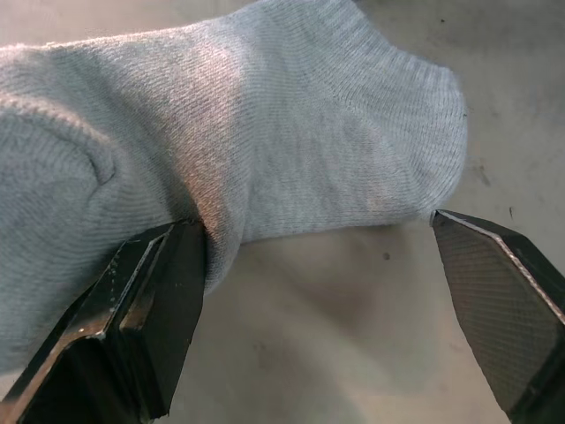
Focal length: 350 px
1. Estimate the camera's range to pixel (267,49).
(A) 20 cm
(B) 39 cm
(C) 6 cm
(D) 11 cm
D
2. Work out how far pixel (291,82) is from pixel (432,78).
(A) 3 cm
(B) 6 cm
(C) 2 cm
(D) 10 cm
B
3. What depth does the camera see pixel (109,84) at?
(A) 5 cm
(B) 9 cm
B
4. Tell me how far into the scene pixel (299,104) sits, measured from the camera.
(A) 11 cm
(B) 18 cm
A
